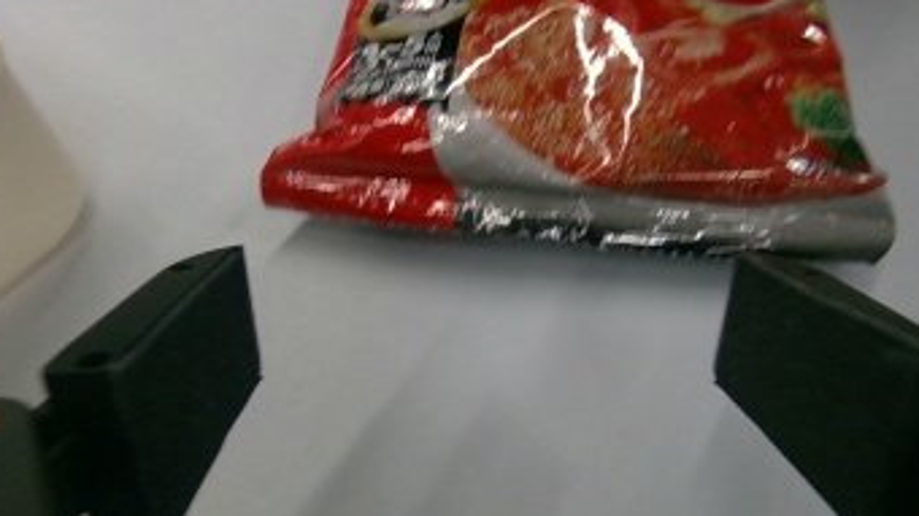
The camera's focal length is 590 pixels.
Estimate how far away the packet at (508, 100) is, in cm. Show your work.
True size ~ 13.4 cm
Edges: (323, 92), (850, 116)
Size in pixels = sqrt((850 - 323)**2 + (116 - 92)**2) = 528 px
Distance = focal length * true size / size in pixels = 590 * 13.4 / 528 = 15.0 cm
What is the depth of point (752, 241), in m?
0.142
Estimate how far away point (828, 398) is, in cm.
7.8
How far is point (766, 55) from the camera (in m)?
0.149
